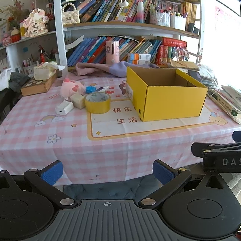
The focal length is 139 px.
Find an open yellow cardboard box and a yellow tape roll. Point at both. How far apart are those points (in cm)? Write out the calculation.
Open yellow cardboard box: at (173, 103), depth ~ 39.1 cm
Yellow tape roll: at (97, 102), depth ~ 43.9 cm
Gap in the image plane ~ 23.4 cm
Depth gap = 43.9 - 39.1 = 4.8 cm
Straight-line distance = sqrt(gap in the image plane**2 + depth gap**2) = sqrt(23.4**2 + 4.8**2) = 23.9 cm
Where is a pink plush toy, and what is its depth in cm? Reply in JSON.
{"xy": [70, 87], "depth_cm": 49.8}
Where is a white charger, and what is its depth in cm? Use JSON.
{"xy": [63, 108], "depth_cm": 44.6}
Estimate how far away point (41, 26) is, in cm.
57.6
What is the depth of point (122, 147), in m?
0.362
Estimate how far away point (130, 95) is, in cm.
51.9
